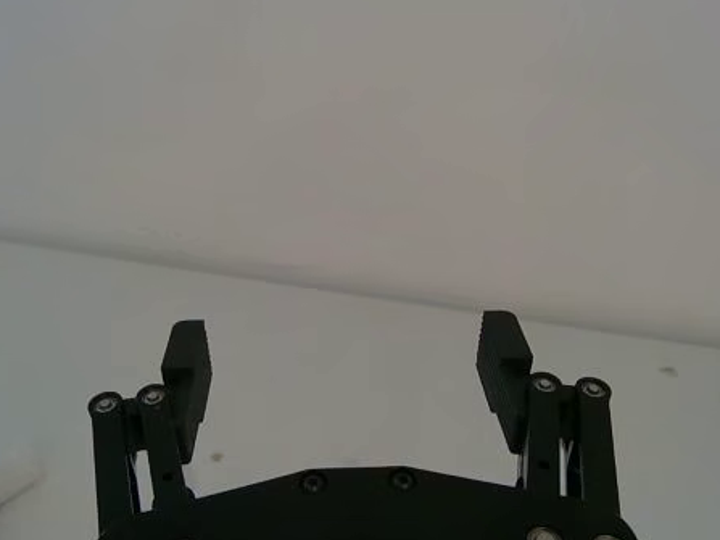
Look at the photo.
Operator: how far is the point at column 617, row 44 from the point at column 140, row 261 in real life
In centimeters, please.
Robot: Somewhere around 36.1 cm.
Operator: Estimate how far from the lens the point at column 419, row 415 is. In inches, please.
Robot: Close to 13.8 in.
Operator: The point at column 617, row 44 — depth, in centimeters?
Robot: 35.0 cm.
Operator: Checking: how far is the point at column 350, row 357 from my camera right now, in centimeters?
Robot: It's 38.6 cm away.
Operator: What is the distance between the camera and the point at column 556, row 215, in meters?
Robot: The camera is 0.406 m from the point at column 556, row 215.
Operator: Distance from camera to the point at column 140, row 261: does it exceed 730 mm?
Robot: No
